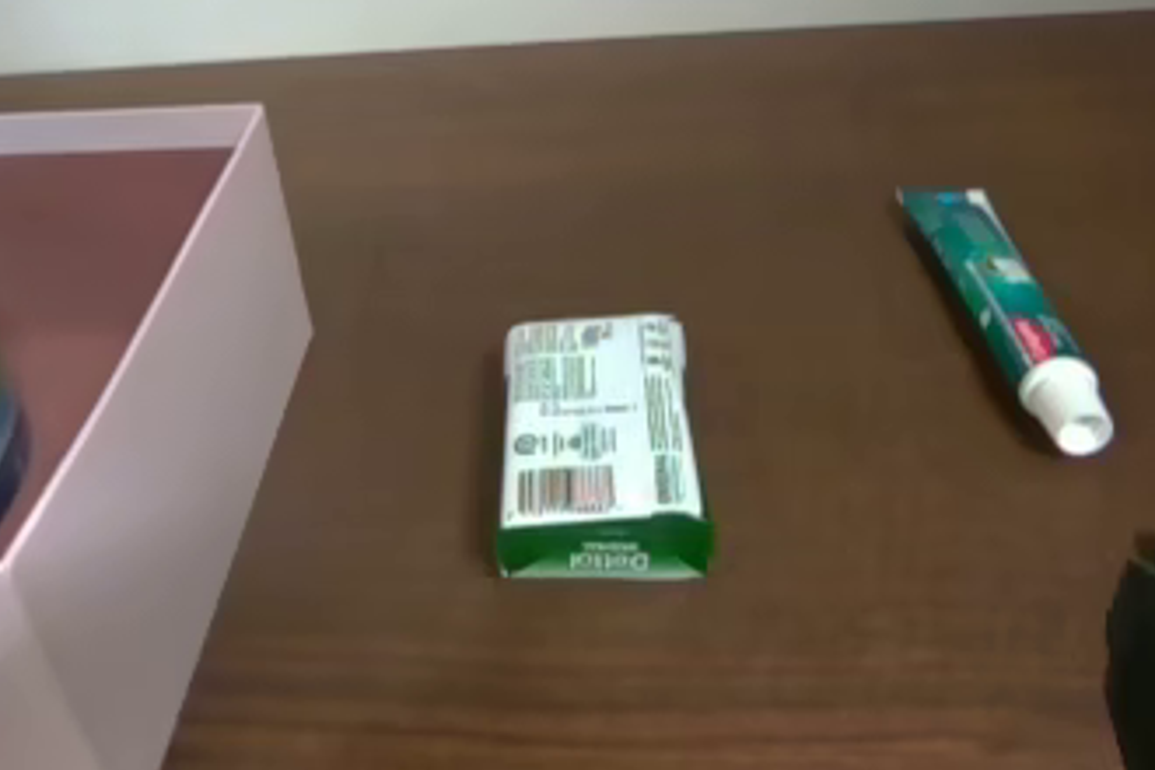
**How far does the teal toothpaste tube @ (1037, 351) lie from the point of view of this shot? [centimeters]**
about 34.1 centimeters

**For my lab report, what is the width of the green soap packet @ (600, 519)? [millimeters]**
about 51 millimeters

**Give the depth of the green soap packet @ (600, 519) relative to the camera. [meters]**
about 0.291 meters

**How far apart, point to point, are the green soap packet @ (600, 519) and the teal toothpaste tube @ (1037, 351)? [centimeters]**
about 15.0 centimeters

